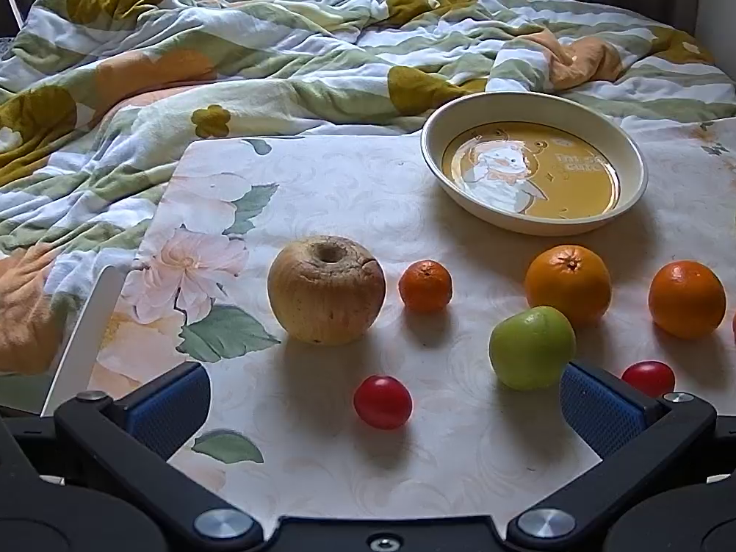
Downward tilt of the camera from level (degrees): 48 degrees
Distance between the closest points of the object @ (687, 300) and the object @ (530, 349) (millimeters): 81 millimeters
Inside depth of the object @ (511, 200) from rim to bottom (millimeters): 29 millimeters
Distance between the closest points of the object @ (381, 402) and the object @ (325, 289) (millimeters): 28 millimeters
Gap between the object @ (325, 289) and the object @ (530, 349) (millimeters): 67 millimeters
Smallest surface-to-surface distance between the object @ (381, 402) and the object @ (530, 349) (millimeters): 51 millimeters
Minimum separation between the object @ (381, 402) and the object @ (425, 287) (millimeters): 65 millimeters
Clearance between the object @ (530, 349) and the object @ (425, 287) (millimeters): 51 millimeters
